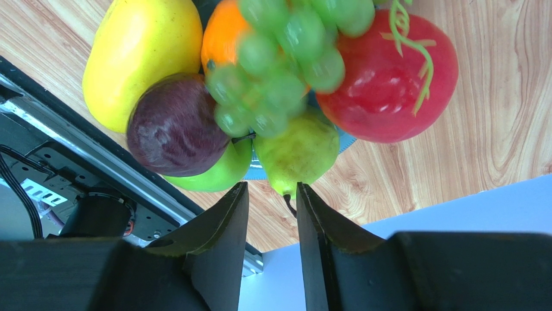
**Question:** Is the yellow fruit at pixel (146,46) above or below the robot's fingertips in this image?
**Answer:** above

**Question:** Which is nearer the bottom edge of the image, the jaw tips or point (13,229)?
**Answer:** point (13,229)

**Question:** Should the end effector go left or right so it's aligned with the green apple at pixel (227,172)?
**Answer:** left

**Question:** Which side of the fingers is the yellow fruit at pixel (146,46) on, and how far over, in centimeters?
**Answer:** left by 6.9

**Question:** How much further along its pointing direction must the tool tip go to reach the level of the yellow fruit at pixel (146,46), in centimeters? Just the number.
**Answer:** 6.1

